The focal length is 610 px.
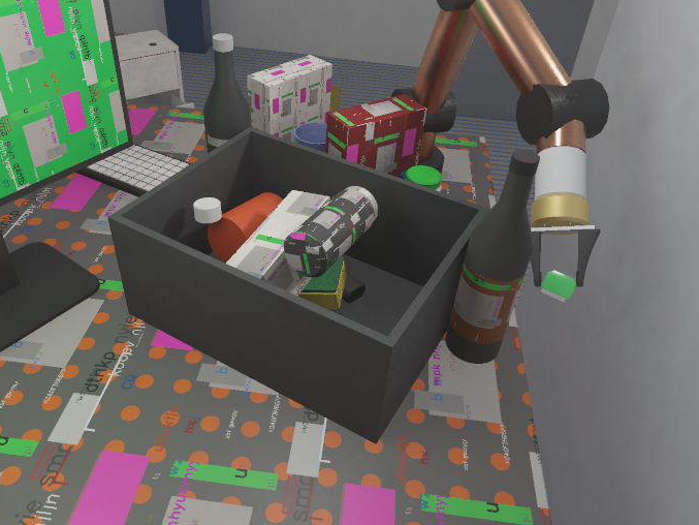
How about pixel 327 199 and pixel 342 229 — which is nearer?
pixel 342 229

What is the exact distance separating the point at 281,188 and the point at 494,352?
42.0 centimetres

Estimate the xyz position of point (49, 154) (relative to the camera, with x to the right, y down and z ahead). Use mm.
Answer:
(-411, -148, 819)

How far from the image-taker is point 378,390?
0.671m

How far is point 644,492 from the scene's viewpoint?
0.866 m

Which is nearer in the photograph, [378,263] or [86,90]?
[86,90]

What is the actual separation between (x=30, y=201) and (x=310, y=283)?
0.566 metres

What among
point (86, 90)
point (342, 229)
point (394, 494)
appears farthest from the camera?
point (86, 90)

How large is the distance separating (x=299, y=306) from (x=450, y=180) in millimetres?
636

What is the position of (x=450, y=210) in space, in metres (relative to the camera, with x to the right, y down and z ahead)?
(0.140, -0.072, 0.850)

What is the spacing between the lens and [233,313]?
0.732m

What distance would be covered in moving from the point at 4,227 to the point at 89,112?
29.9 cm

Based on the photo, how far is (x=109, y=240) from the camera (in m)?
0.989

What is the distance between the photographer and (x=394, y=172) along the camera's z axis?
1.030 meters

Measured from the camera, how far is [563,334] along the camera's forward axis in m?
1.274

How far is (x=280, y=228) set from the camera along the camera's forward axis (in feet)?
2.681

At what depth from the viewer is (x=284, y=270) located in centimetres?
79.1
